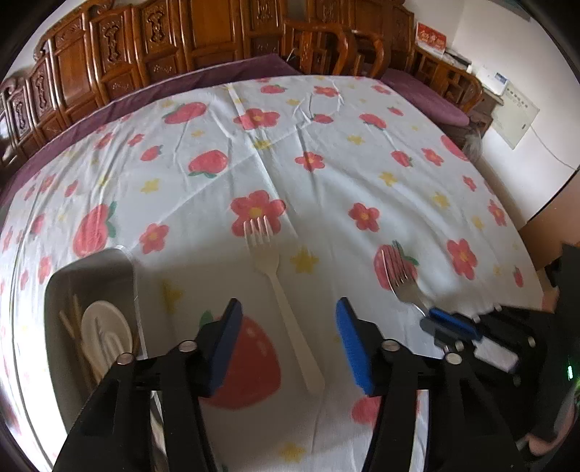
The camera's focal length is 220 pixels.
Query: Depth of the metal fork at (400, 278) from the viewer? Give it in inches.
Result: 7.6 in
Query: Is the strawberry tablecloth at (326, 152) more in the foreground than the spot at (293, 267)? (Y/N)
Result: N
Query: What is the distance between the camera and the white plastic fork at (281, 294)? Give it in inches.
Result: 7.1 in
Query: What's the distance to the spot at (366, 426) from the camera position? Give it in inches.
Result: 5.1 in
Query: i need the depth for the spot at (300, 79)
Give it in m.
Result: 0.386 m
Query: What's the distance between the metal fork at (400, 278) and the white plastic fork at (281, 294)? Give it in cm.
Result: 11.3 cm
